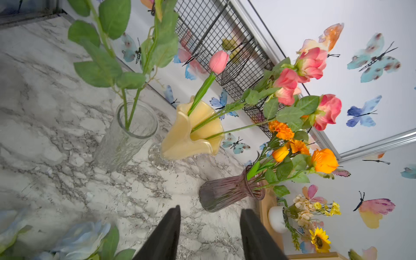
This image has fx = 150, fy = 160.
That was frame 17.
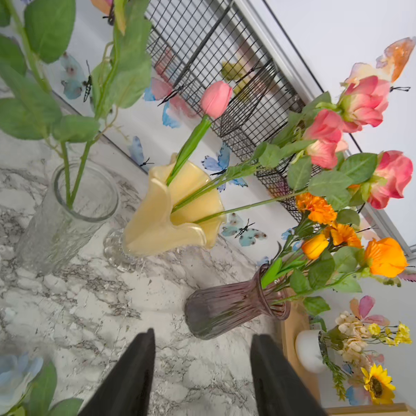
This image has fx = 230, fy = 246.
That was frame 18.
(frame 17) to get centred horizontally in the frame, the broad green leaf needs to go right.
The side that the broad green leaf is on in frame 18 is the left.
